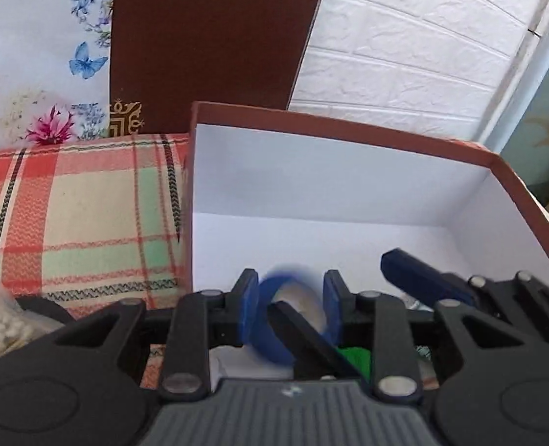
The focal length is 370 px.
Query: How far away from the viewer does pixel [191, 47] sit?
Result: 12 in
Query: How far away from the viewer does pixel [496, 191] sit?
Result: 12 in
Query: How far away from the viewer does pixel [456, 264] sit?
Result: 13 in
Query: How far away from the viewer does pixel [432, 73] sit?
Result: 19 in
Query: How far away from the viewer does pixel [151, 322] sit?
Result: 4 in
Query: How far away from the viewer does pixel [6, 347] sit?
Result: 6 in
